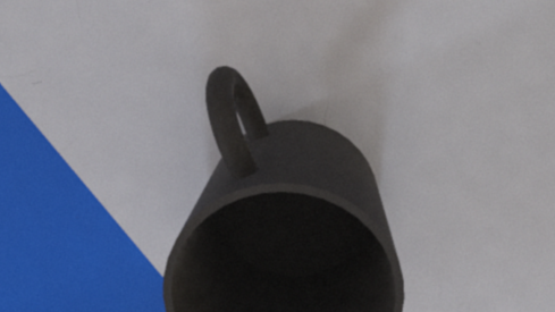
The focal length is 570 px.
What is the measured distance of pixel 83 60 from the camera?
10.66 inches

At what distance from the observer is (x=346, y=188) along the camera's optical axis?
19.9 cm

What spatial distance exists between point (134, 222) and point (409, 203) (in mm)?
138

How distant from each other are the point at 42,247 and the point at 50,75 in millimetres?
91

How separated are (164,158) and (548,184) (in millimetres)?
188

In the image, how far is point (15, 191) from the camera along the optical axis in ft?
0.96

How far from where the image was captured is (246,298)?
0.861 ft

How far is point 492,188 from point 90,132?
0.20m

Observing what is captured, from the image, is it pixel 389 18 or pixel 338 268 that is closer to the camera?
pixel 389 18

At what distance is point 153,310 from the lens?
30.9 cm

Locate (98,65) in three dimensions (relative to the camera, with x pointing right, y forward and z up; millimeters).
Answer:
(-84, 271, 43)

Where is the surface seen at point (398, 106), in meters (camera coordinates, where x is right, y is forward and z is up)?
(0.057, 0.267, 0.024)

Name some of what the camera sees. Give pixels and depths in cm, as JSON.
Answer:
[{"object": "mug", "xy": [283, 238], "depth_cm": 28.6}]

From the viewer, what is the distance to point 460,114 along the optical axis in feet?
0.87

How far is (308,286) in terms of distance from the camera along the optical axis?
0.28m

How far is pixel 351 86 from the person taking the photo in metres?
0.27
